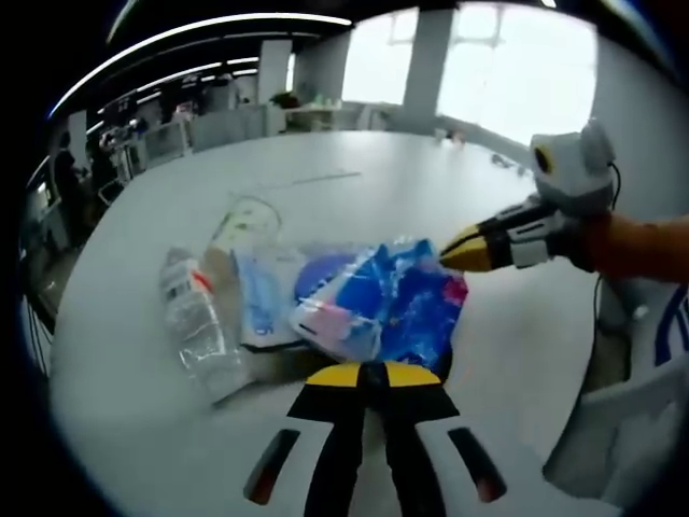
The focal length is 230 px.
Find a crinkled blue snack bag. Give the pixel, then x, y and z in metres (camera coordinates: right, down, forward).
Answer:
(393,307), at (0.018, 0.028, 0.153)

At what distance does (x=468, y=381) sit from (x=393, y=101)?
3.615 m

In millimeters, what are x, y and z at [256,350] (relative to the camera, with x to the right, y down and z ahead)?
(-73, 56, 133)

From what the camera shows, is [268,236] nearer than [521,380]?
No

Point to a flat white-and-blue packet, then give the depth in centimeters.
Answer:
(258,296), 16.2 centimeters

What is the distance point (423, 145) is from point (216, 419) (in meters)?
1.133

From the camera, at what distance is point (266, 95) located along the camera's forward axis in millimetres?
3766

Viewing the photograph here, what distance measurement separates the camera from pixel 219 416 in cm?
12.0

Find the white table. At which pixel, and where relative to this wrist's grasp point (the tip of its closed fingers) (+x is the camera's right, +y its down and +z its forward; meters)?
(355, 183), offset (-0.020, -0.222, 0.333)

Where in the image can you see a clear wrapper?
[248, 226]

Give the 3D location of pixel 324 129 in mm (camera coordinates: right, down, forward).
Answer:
(-519, -1676, 2437)

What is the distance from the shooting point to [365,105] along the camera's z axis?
2.400 meters

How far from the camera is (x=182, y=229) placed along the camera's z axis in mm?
280

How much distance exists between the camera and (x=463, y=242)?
0.652ft

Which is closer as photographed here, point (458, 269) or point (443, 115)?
point (458, 269)

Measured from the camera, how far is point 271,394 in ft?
0.475

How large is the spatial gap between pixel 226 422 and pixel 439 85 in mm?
3139

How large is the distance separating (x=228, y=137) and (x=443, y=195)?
116.6 centimetres

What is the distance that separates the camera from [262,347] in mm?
131

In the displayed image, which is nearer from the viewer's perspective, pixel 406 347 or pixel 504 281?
pixel 406 347

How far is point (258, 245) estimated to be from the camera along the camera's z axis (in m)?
0.217

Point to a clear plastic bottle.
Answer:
[196,323]
